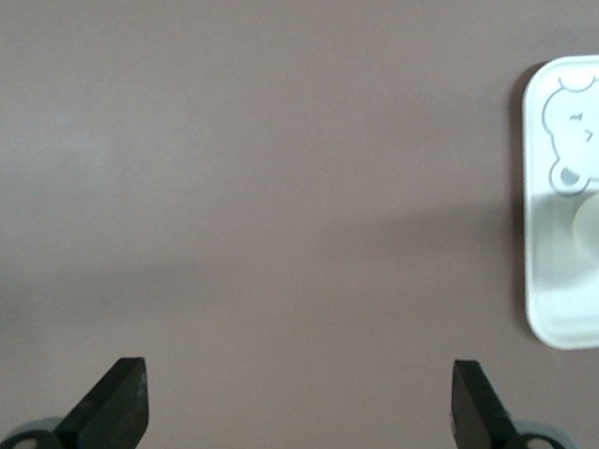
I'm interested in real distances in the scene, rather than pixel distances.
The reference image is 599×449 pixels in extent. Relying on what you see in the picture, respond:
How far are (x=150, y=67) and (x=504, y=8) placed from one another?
26.6 centimetres

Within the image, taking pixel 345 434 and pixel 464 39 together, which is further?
pixel 345 434

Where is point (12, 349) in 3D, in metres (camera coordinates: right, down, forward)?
(-0.225, 0.098, 0.428)

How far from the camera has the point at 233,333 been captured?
417 millimetres

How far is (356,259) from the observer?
0.402m

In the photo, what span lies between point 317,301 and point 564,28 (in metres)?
0.278

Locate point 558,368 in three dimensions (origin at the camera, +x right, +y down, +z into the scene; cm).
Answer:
(20.8, 11.6, 41.0)

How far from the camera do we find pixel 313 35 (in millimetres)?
373

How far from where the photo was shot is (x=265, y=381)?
0.423 meters

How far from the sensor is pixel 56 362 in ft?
1.405

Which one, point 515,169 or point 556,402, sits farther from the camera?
point 556,402

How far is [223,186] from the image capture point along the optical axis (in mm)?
396

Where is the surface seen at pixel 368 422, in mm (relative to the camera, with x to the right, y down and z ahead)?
(56, 160, 425)

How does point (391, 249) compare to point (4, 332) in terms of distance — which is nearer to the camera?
point (391, 249)

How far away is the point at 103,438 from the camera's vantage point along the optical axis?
0.429 feet

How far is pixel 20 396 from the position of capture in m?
0.435

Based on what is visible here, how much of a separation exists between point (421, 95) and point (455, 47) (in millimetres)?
43

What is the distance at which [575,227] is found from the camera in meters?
0.382

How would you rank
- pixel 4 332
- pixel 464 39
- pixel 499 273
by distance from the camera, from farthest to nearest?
pixel 4 332, pixel 499 273, pixel 464 39

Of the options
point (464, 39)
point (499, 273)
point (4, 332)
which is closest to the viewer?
point (464, 39)

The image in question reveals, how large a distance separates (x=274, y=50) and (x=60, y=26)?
158 millimetres

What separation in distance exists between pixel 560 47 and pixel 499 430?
0.342 meters

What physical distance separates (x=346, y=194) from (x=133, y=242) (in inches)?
6.62
